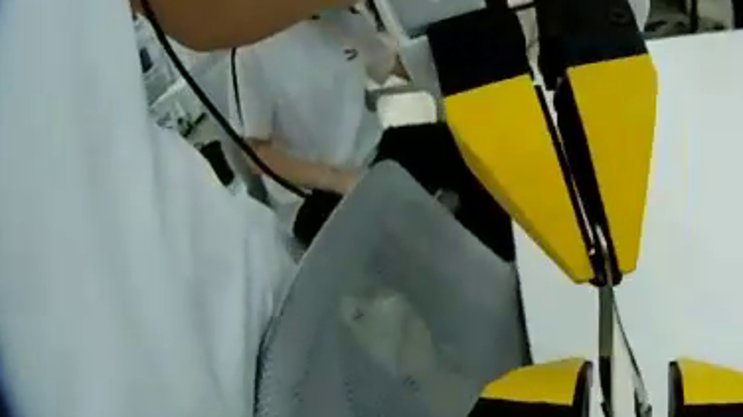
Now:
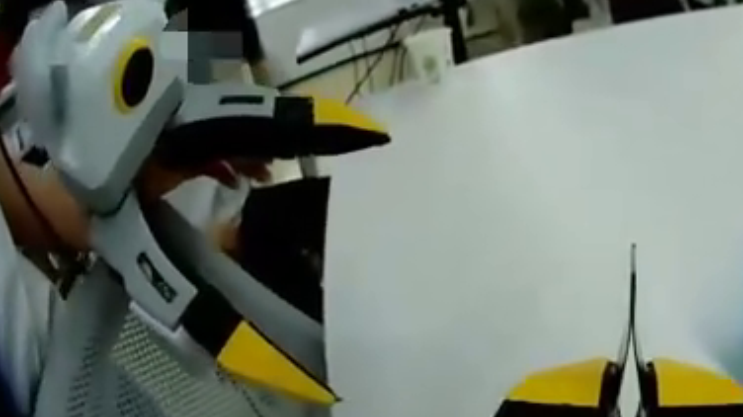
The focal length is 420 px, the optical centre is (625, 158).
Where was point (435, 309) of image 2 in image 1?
hidden
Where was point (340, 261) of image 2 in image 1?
hidden
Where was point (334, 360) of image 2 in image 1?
[527, 303]
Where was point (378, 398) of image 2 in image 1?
[568, 334]
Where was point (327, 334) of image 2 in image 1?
[518, 282]
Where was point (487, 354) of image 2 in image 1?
[657, 308]
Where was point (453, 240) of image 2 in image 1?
hidden
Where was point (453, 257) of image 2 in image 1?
hidden
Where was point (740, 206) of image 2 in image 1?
out of view
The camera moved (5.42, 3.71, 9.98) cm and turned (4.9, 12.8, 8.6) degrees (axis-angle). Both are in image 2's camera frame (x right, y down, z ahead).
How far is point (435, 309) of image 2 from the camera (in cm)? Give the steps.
In image 1: hidden, so can't triangulate
Depth ≈ 24.0 cm
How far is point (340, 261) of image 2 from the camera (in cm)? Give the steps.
In image 1: hidden, so can't triangulate
Depth ≈ 27.5 cm
